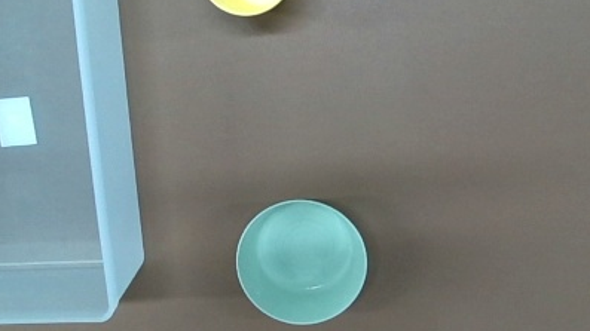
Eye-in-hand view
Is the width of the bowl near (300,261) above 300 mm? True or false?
false
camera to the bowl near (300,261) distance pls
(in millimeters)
Around 576 mm.
